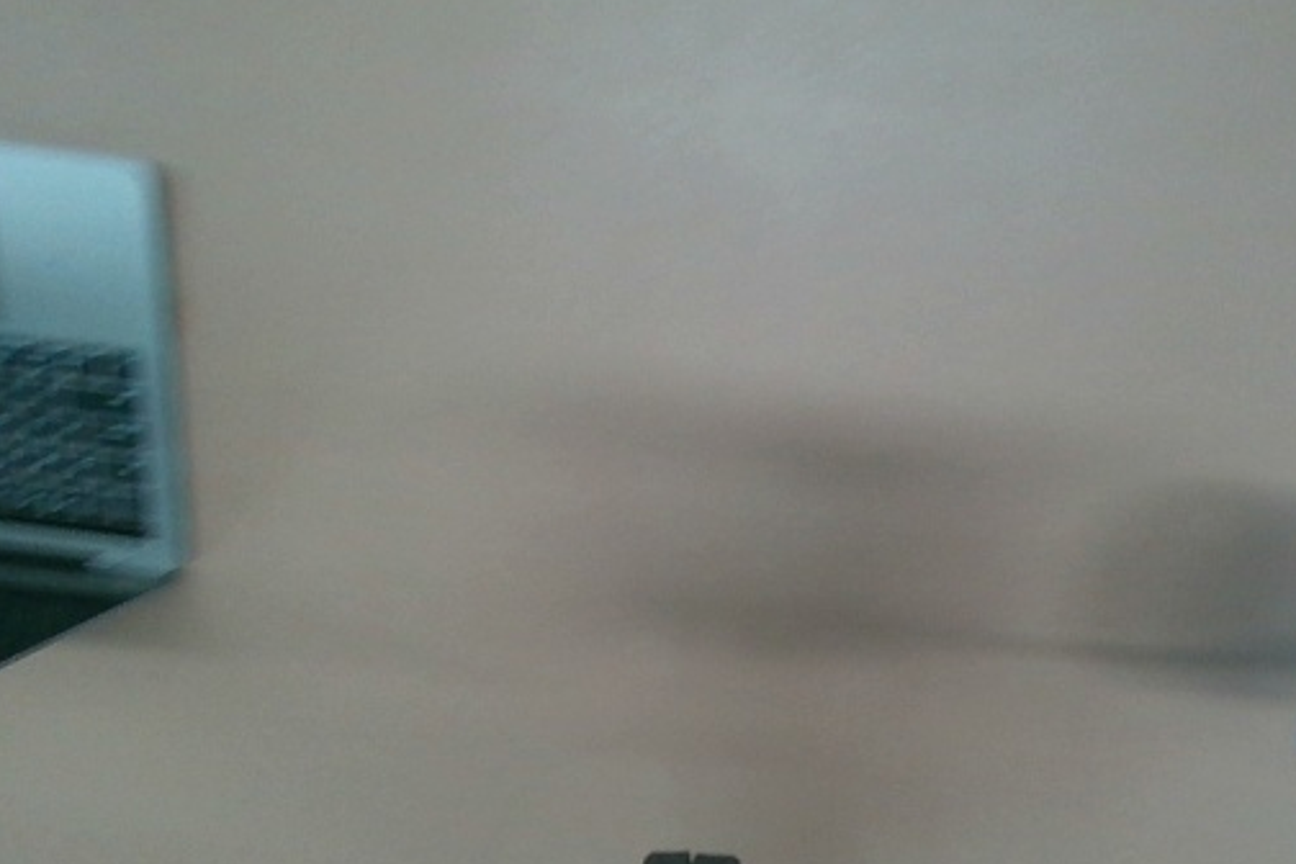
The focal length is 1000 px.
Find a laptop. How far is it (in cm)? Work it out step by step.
Location: (55, 381)
Edge pixels: (59, 150), (59, 628)
Size in the image = 628 - 150 = 478 px
Physical size ≈ 23.0 cm
Depth = focal length × physical size / size in the image = 1000 × 23.0 / 478 = 48.1 cm
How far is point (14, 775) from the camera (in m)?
0.593
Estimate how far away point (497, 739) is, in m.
0.574
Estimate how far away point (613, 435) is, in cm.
51.4
